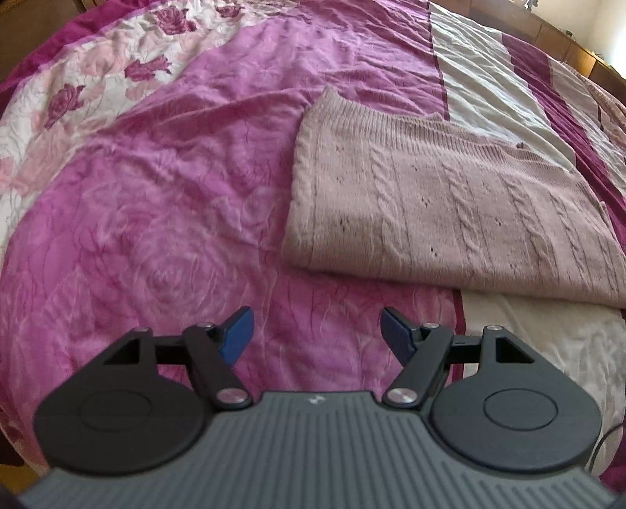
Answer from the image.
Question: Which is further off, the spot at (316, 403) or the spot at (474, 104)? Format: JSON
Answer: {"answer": "spot at (474, 104)"}

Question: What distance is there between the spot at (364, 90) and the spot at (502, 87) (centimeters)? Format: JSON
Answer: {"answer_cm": 41.7}

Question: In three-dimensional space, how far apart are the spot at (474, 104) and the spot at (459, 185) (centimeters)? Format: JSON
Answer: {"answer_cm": 27.3}

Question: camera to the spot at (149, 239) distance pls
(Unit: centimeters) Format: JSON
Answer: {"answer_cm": 20.6}

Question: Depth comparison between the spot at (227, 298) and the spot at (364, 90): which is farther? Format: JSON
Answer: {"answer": "spot at (364, 90)"}

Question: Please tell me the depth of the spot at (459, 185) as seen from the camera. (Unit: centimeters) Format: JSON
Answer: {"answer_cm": 26.4}

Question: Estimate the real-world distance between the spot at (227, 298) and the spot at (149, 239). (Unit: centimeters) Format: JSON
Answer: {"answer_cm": 8.7}

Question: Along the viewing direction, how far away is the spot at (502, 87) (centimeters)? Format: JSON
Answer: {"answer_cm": 51.0}

